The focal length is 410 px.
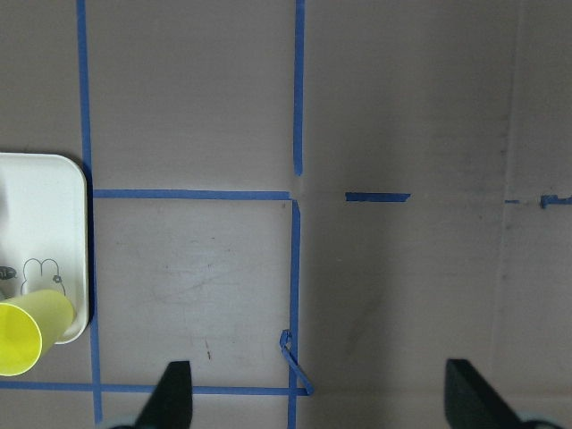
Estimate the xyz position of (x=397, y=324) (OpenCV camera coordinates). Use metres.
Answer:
(0.129, 0.133, 0.495)

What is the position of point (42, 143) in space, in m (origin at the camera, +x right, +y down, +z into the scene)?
(-0.283, -0.081, 0.472)

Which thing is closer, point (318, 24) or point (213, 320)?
point (318, 24)

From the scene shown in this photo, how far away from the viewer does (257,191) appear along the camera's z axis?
47.7 cm

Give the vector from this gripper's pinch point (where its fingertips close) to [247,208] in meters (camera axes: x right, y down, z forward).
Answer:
(-0.061, -0.065, 0.319)

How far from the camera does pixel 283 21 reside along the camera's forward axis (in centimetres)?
45.3

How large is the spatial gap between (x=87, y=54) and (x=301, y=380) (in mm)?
452

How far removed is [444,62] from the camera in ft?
1.497

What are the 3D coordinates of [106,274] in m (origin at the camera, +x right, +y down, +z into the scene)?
(-0.217, 0.072, 0.491)

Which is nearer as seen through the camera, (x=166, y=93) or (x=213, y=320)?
(x=166, y=93)

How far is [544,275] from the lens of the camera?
19.10 inches

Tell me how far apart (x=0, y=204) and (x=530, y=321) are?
25.19 inches

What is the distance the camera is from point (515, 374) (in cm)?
50.1

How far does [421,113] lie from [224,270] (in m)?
0.289

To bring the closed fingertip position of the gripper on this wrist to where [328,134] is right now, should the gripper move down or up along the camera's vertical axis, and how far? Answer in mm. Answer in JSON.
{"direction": "up", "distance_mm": 149}

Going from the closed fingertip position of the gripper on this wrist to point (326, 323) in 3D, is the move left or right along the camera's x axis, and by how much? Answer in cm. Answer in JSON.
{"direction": "right", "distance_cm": 3.2}

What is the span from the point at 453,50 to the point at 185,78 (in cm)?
29.8

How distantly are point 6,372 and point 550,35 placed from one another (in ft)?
2.218

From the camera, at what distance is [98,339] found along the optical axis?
501 millimetres

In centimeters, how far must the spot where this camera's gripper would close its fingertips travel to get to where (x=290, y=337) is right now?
34.9

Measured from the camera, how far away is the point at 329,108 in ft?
1.522

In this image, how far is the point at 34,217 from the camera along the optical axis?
0.481m

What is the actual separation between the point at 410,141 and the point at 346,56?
11.9 centimetres

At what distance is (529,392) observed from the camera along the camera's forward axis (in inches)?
19.83
